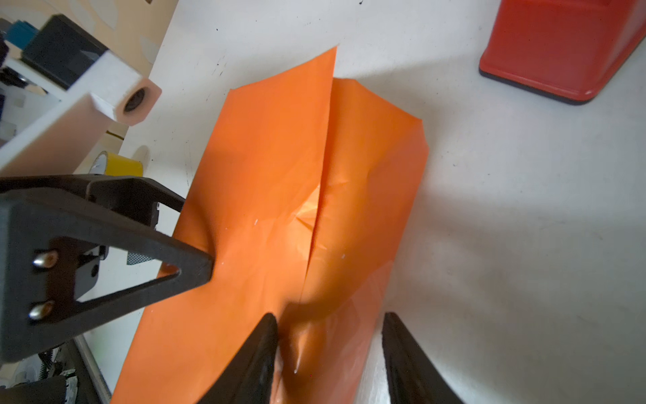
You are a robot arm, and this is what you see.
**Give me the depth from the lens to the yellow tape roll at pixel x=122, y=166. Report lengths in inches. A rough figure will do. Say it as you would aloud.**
fifteen inches

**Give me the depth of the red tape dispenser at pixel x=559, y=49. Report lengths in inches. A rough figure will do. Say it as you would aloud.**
four inches

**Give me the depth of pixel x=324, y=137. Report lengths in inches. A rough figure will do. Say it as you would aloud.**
four inches

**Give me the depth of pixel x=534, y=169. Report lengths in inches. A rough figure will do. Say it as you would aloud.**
five inches

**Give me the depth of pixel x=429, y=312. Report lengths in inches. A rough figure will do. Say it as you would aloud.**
five inches

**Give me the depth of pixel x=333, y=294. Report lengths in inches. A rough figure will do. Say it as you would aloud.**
four inches

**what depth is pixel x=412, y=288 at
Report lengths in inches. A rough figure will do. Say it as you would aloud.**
six inches

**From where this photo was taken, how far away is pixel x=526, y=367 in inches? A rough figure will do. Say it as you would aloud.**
four inches

